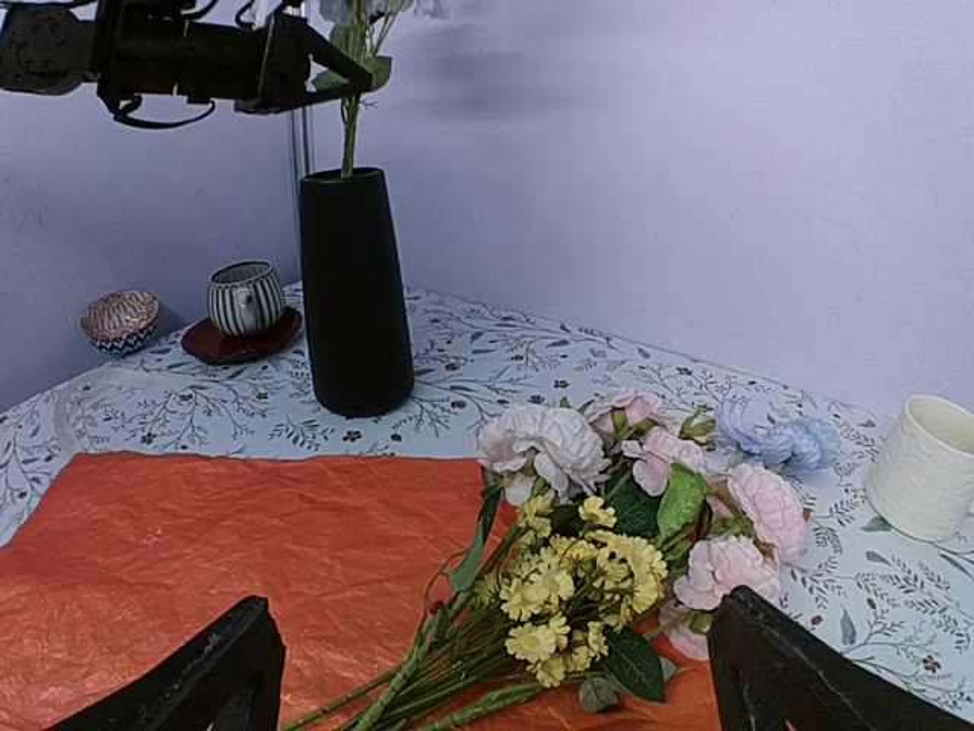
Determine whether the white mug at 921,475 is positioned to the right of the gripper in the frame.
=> yes
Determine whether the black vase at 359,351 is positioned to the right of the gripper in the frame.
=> no
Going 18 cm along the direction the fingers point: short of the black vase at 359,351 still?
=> yes
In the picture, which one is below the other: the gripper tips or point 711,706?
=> point 711,706
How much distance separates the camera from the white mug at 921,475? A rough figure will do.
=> approx. 29 cm
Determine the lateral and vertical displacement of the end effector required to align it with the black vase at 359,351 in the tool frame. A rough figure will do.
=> left 11 cm / down 9 cm
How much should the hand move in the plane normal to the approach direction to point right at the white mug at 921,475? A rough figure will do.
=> right 32 cm / down 11 cm
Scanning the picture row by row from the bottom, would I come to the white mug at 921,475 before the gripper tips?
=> no
